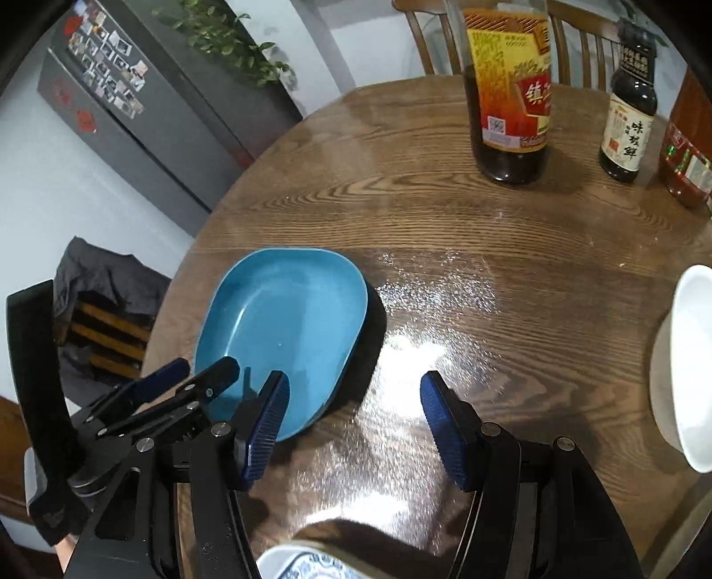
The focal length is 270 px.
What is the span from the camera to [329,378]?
0.538 feet

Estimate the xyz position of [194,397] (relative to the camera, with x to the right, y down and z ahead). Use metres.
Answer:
(-0.089, 0.052, 0.129)

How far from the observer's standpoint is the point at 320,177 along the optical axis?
0.259m

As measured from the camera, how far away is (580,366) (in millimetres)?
114

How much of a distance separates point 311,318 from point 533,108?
205 mm

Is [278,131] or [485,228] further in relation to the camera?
[278,131]

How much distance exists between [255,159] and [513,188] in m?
1.031

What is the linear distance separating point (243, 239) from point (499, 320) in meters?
0.245

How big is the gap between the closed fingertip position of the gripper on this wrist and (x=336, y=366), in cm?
3.7

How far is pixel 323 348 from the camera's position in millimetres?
174

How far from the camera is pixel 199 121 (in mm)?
664

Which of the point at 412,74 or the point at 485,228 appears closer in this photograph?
the point at 485,228

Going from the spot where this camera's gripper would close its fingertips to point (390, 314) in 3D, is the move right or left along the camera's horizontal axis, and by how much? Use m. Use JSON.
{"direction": "right", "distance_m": 0.022}

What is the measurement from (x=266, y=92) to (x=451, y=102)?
1009mm

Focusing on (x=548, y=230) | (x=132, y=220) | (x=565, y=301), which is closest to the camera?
(x=565, y=301)

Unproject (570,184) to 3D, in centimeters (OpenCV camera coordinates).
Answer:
(17.9, -9.9, 15.7)

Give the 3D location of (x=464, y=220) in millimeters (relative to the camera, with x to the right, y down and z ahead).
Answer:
(80, -61, 179)

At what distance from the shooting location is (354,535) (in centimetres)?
11.9

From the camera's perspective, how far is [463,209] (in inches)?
7.21

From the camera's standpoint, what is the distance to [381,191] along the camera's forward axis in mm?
219

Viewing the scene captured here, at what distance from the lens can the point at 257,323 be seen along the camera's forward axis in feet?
0.660

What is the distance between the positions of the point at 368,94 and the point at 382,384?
1.294ft

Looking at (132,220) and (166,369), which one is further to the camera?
(132,220)

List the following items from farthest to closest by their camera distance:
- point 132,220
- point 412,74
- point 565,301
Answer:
point 132,220 → point 412,74 → point 565,301

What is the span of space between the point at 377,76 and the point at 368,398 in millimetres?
1315

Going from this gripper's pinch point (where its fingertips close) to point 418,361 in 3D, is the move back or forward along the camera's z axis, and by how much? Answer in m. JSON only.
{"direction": "forward", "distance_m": 0.023}

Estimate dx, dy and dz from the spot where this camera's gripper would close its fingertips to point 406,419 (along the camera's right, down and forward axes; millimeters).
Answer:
(28, 27, 12)
